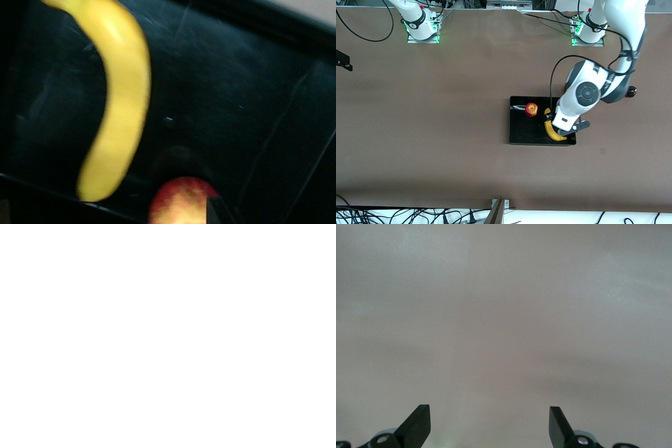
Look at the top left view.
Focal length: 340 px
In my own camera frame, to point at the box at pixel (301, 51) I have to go up.
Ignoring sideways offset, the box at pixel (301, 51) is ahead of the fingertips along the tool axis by 136 millimeters.
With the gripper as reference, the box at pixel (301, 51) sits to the right.
